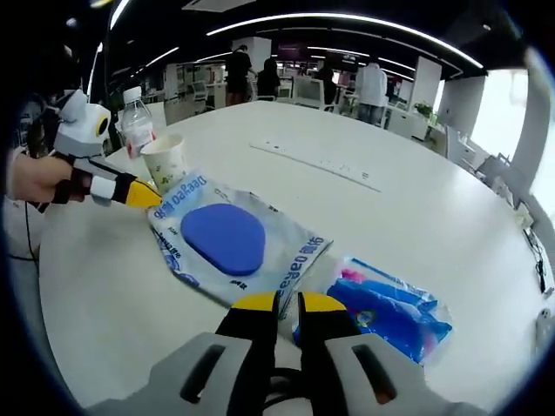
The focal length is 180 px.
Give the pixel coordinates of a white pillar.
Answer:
(533,134)

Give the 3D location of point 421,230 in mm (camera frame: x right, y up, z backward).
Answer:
(221, -34, -219)

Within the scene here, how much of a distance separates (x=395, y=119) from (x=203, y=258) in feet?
9.629

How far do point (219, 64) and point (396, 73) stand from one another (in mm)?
5069

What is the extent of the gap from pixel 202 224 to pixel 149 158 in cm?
12.0

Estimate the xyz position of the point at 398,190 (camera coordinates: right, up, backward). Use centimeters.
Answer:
(23.3, 3.6, -29.9)

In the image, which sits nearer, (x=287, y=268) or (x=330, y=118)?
(x=287, y=268)

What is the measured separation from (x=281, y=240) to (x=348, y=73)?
3.314 meters

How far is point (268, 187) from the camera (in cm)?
27.8

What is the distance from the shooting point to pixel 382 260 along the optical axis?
182 millimetres

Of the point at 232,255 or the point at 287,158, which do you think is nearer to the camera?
the point at 232,255

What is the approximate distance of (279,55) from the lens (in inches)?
99.39

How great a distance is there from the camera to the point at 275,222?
20.6 cm

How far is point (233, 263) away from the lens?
16.3 cm

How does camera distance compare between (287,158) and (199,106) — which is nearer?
(287,158)

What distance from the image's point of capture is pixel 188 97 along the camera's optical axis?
13.702ft

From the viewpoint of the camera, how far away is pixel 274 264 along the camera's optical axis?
0.169m

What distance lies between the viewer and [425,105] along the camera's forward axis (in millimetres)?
1943
